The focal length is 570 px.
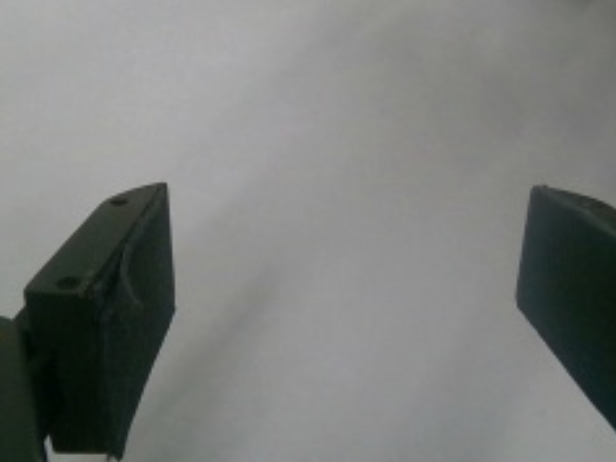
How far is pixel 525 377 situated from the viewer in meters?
0.182

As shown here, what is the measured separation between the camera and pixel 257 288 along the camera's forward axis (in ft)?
0.548

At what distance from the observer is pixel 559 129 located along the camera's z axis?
0.240m

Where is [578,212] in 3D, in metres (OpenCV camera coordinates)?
(0.044, -0.003, 0.094)

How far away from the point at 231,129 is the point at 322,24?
0.067m

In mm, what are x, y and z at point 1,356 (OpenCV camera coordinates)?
(-35, 14, 64)

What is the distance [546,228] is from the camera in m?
0.106

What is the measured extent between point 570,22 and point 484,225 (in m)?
0.139

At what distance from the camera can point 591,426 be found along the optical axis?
0.182m

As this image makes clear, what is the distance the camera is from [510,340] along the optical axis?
0.612 ft

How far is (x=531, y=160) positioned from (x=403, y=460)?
130mm

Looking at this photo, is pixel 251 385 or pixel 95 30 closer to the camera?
pixel 251 385

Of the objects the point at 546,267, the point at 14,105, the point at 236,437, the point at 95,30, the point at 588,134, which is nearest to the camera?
the point at 546,267

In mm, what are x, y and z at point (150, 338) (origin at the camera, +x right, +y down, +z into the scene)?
(-25, 17, 90)

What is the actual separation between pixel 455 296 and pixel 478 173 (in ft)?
0.174

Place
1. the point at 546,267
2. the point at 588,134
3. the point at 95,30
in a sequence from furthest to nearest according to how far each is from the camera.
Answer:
the point at 588,134, the point at 95,30, the point at 546,267

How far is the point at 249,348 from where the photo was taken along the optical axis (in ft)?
0.519

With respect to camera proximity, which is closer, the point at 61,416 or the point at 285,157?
the point at 61,416

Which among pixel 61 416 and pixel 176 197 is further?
pixel 176 197

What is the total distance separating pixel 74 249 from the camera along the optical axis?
0.253 feet

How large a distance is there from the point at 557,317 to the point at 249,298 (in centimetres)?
8.9

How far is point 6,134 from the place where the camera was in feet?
0.535

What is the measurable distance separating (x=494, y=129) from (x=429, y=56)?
4.1 cm
